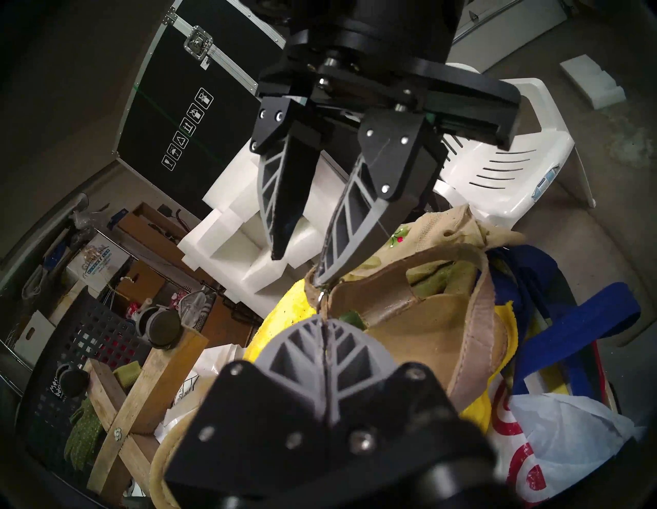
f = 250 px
From the camera, how far is point x=194, y=62?
(1) 124.1 centimeters
(2) 57.8 centimeters
(3) 84.7 centimeters
(3) 84.7 centimeters
is point x=515, y=233 further away than 10 centimeters from cam
(1) No
(2) Yes
(2) Yes
Can you tell how far point x=432, y=149 is from the camera?
(1) 16.7 centimeters
(2) 9.4 centimeters
(2) 9.4 centimeters
